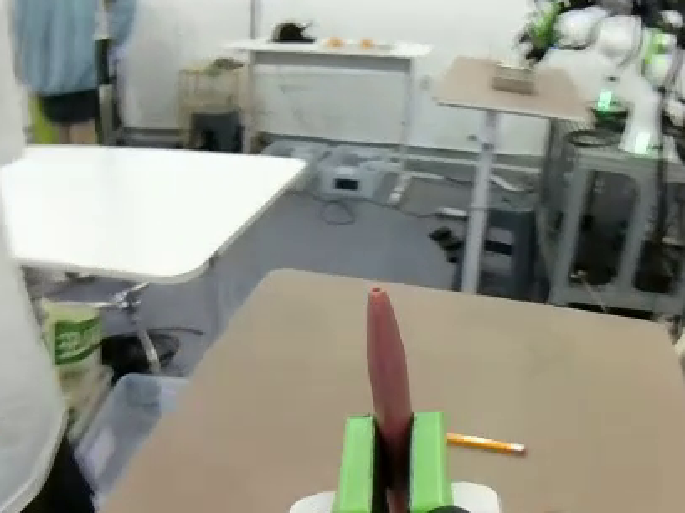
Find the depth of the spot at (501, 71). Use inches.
97.7
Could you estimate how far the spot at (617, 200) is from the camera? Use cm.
267.5
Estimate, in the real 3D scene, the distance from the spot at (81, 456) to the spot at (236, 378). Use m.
1.191
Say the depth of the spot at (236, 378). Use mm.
692
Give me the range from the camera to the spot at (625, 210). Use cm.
265.6
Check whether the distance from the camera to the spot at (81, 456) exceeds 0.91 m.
Yep
